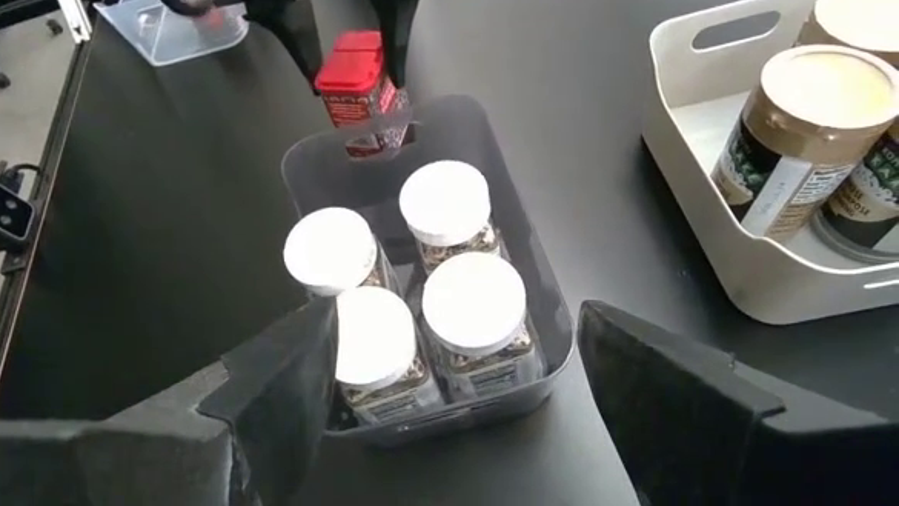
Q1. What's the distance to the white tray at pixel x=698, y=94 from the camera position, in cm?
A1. 38 centimeters.

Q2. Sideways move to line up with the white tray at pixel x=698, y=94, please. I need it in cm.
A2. 20 centimeters to the right.

